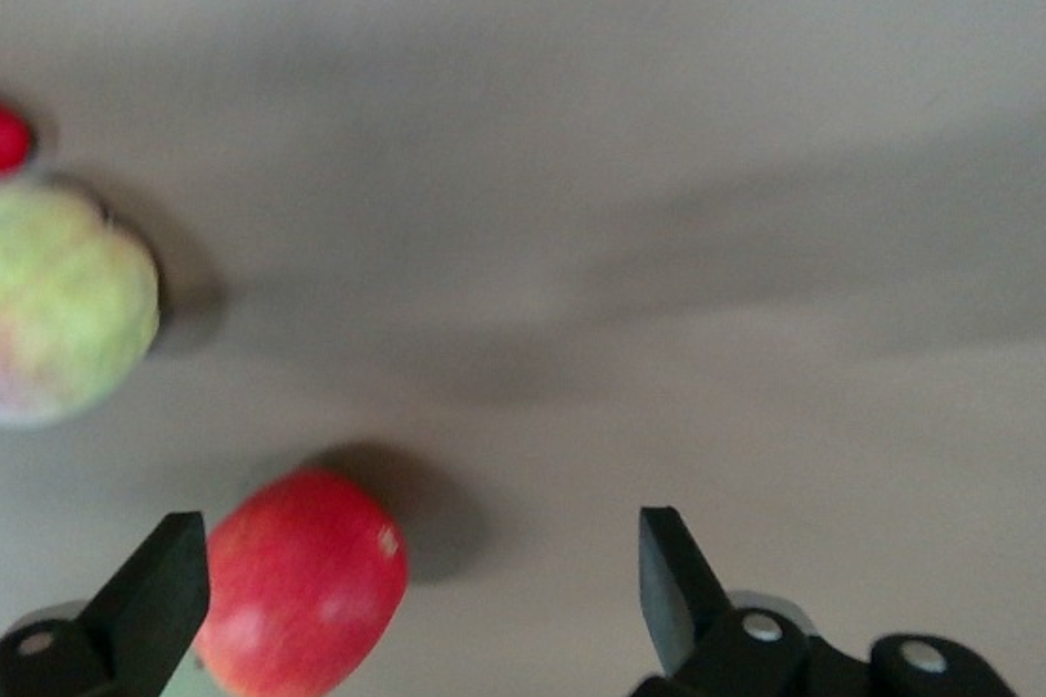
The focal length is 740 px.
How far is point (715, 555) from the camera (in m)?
0.261
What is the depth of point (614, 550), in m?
0.272
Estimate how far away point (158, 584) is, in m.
0.126
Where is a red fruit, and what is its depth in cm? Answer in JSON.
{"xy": [306, 557], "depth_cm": 24.4}
